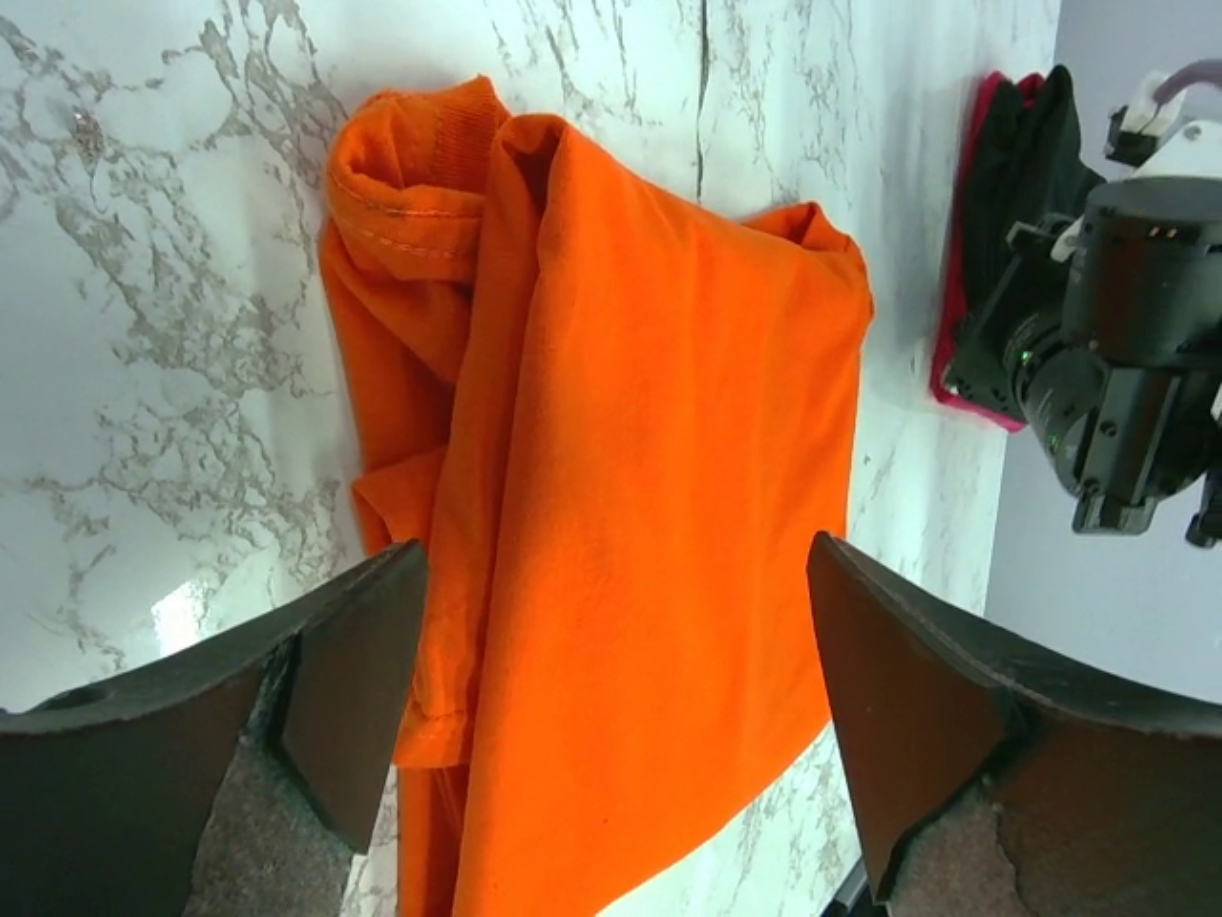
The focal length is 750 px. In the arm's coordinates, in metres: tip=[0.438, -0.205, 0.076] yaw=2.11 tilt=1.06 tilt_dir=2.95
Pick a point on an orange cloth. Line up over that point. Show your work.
Orange cloth: at (604, 373)
Spot straight below the gripper: (535, 535)
Gap right in the picture ≈ 0.017 m
Gap up in the picture ≈ 0.035 m
Picture right, in the arm's axes = (cos(yaw), sin(yaw)) = (cos(2.11), sin(2.11)) = (-0.513, 0.858)
Picture up, in the arm's axes = (-sin(yaw), cos(yaw)) = (-0.858, -0.513)
Move = gap right · picture right + gap up · picture up = 0.017 · (-0.513, 0.858) + 0.035 · (-0.858, -0.513) = (-0.039, -0.003) m
Target = tip + move = (0.438, -0.205) + (-0.039, -0.003) = (0.399, -0.208) m
Distance to move = √((-0.039)² + (-0.003)²) = 0.039 m
Already lined up (within 0.02 m)? 0.039 ≥ 0.02, so no
